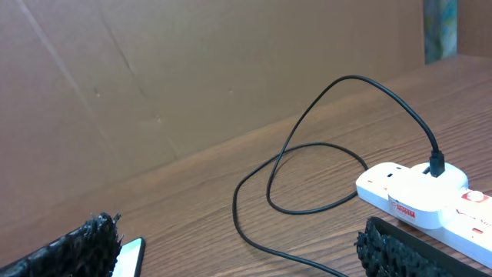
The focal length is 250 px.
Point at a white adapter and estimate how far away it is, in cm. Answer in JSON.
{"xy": [433, 202], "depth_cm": 22.6}
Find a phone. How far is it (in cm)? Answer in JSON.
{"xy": [131, 257], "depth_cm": 37.8}
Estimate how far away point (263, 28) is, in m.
0.566
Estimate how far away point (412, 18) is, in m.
0.581
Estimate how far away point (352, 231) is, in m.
0.293
